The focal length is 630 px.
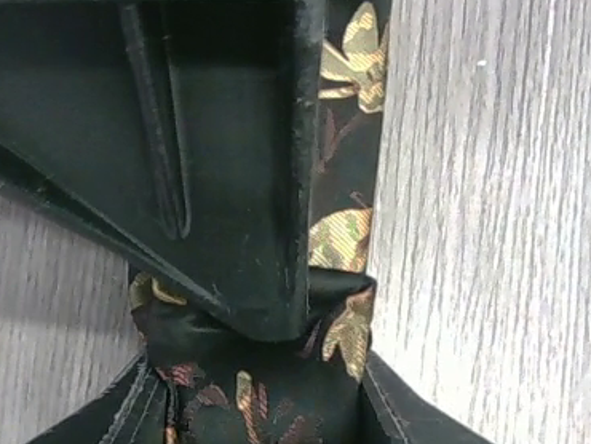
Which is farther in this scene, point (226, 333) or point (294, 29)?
point (226, 333)

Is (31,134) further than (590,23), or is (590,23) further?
(590,23)

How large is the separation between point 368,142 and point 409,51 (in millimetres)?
68

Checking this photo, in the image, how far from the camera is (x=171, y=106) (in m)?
0.093

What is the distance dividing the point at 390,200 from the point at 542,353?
57mm

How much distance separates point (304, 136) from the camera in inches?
3.67

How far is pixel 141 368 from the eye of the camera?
0.124 m

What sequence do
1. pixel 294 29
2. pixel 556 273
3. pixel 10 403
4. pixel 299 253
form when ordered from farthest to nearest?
pixel 556 273
pixel 10 403
pixel 299 253
pixel 294 29

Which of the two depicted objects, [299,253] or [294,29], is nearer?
[294,29]

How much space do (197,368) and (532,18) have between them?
138mm

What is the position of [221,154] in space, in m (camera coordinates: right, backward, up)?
(-0.011, -0.098, 0.010)

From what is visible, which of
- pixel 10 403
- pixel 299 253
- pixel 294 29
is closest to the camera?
pixel 294 29

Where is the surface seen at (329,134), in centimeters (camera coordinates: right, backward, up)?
(0.6, -11.8, 1.6)

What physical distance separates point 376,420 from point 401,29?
0.379 ft

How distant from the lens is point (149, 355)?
12.1 centimetres

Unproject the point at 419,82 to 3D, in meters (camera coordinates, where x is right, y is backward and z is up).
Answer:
(0.034, -0.177, 0.038)

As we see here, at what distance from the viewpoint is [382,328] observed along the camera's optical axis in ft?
0.530

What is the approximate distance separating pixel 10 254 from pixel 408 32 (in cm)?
12.1

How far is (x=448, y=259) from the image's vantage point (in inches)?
6.59

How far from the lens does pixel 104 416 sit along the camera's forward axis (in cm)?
9.7

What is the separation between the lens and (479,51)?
181mm

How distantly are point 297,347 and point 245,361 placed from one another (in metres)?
0.010

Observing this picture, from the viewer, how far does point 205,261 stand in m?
0.107
